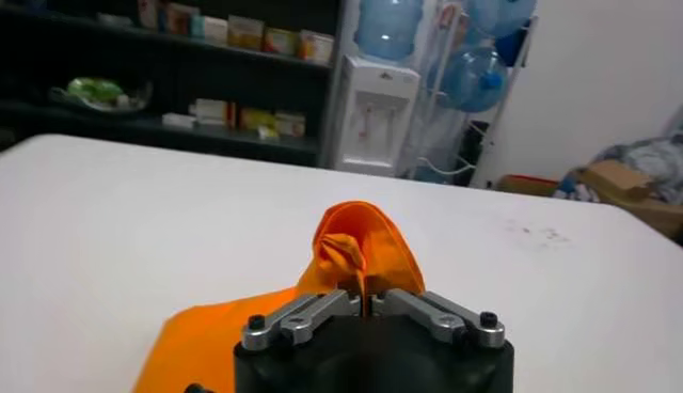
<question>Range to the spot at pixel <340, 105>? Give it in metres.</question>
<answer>around 1.585 m</answer>
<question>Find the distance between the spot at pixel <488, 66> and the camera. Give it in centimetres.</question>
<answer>around 148.9 cm</answer>
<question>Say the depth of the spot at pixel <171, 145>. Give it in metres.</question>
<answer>around 1.613 m</answer>
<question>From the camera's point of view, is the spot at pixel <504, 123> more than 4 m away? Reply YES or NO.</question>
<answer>NO</answer>
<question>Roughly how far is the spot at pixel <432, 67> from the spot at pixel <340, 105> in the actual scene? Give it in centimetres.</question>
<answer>around 47.8 cm</answer>
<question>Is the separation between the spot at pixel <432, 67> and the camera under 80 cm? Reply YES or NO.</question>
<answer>NO</answer>
